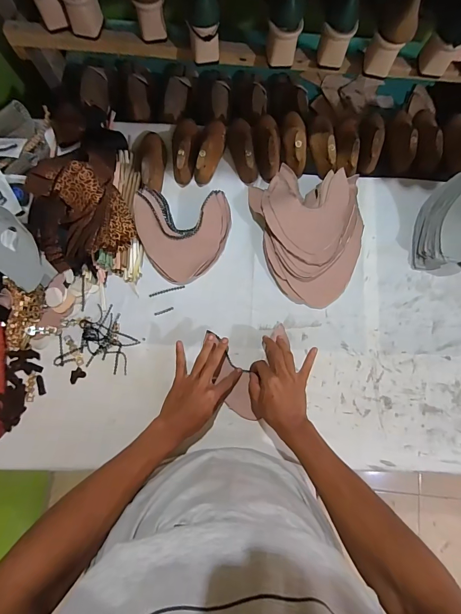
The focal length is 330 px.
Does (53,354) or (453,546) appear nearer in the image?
(53,354)

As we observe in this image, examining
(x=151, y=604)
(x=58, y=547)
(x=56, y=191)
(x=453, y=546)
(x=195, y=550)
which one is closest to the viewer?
(x=151, y=604)

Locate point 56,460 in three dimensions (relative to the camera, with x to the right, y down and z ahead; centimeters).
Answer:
(-30.4, 26.9, 57.2)

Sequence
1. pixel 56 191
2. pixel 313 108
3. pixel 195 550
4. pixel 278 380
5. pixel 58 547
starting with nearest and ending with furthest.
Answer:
pixel 195 550 < pixel 58 547 < pixel 278 380 < pixel 56 191 < pixel 313 108

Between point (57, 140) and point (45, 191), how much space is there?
15.4 cm

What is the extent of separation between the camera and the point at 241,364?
61.6cm

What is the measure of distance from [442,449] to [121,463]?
56.6 cm

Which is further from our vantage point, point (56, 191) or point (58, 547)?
point (56, 191)

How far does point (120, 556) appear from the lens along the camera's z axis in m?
0.303

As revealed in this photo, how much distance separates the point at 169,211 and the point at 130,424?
0.416 meters

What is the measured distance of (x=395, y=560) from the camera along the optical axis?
36.0cm

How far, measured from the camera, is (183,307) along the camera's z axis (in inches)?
24.86

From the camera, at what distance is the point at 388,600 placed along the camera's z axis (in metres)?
0.358

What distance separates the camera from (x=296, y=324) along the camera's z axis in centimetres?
63.3

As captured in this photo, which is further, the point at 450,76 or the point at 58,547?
the point at 450,76

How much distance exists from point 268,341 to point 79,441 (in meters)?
0.383

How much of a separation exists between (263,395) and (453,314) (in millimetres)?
419

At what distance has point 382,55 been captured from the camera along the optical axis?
1.839 ft

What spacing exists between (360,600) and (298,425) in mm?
233

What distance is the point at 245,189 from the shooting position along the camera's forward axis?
0.673 metres

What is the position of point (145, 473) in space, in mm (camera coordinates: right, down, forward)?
(-116, 228, 446)

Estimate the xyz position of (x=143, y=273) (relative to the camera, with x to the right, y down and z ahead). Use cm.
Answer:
(-17.1, -6.6, 64.1)

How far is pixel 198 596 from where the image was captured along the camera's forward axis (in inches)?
10.21
